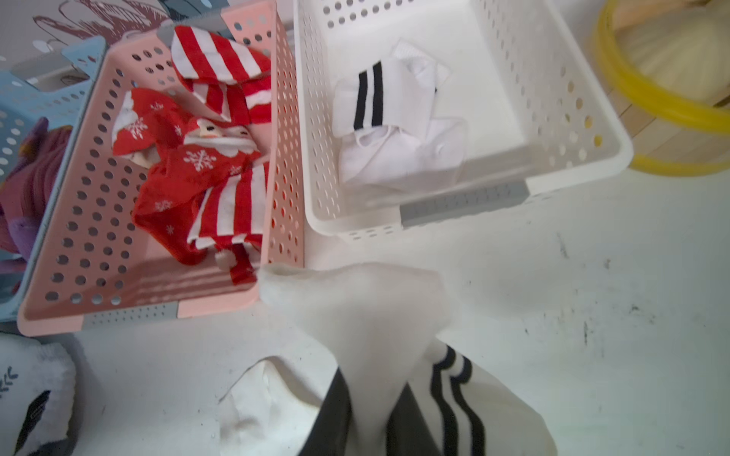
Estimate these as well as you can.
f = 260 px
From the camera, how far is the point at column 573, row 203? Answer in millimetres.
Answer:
229 millimetres from the camera.
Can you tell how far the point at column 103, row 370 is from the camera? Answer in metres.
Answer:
The camera is 0.262 metres from the point at column 103, row 370.
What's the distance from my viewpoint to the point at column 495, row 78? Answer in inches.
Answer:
The point at column 495, row 78 sits about 11.0 inches away.
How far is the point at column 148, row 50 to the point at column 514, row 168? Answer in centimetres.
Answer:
~42.3 centimetres
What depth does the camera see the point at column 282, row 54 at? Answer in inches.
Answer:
9.9 inches or so.
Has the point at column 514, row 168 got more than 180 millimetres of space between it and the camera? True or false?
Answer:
true
